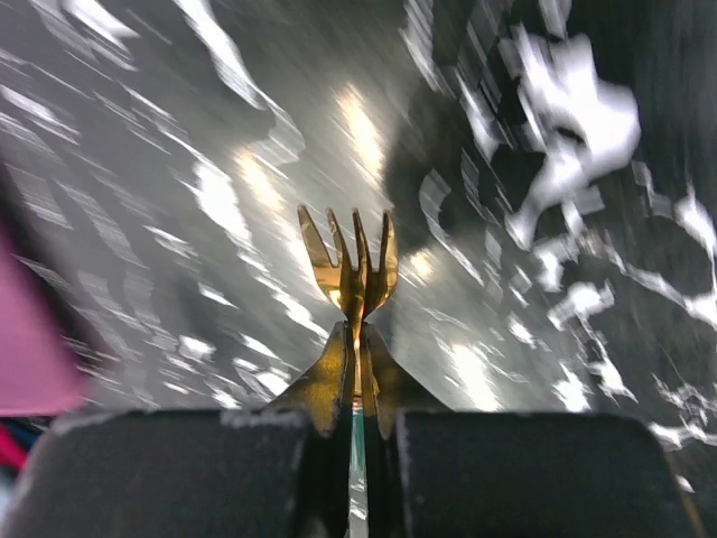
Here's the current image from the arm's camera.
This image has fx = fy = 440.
Please report the distance between the lens and the spot at <38, 247>. I need it in m. Roughly is fine. Answer: 0.22m
Camera-to-spot at <642, 383> range, in m? Roughly is fine. Answer: 0.16m
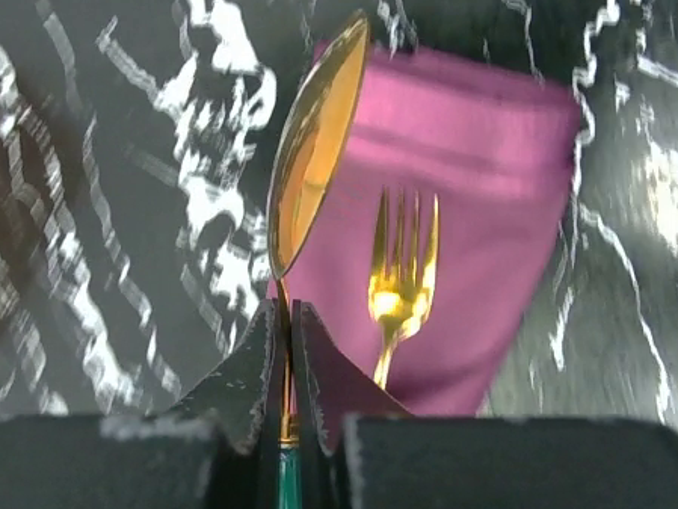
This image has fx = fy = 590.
Please report the distance between the lens and the spot at <59, 112>. I need it in m. Roughly is fine. Answer: 0.27m
Camera-to-spot at <491, 46> range, in m? Roughly is fine. Answer: 0.19m
